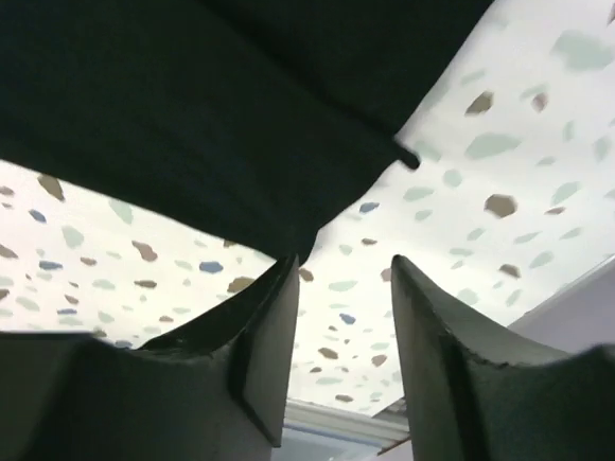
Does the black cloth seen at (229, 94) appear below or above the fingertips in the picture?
above

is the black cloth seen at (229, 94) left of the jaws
yes

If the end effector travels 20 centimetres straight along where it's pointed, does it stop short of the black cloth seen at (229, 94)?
no

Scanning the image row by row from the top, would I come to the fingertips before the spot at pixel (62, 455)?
yes

